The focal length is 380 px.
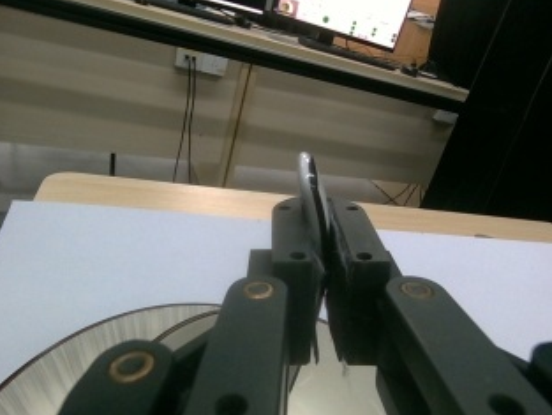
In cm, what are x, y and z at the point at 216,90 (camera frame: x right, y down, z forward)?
(-19.8, -38.5, 125.9)

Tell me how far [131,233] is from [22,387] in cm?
15.1

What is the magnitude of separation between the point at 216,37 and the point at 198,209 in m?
0.738

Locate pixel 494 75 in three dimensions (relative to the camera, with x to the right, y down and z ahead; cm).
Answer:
(70.2, -42.5, 121.3)

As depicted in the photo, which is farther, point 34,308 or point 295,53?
point 295,53

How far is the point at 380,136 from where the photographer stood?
5.151 ft

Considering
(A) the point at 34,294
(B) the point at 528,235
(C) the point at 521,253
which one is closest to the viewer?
(A) the point at 34,294

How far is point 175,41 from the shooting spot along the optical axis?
0.986 m

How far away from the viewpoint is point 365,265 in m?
0.077

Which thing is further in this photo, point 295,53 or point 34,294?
point 295,53

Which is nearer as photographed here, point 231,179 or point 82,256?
point 82,256

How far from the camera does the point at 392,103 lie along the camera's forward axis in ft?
4.944

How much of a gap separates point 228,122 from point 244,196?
3.109ft

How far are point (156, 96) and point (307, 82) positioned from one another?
529mm

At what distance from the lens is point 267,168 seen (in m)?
1.502

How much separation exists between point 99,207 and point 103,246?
0.053 metres

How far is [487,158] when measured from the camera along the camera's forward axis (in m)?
1.344

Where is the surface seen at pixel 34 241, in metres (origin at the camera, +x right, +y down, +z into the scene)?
(-0.162, 0.022, 0.255)

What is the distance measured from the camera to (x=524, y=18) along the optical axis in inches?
45.06

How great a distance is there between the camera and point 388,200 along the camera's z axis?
6.194 feet

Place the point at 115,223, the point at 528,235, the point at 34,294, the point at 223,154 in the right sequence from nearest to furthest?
the point at 34,294 < the point at 115,223 < the point at 528,235 < the point at 223,154

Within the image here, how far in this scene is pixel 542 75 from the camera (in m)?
1.222

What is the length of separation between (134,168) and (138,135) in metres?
0.308
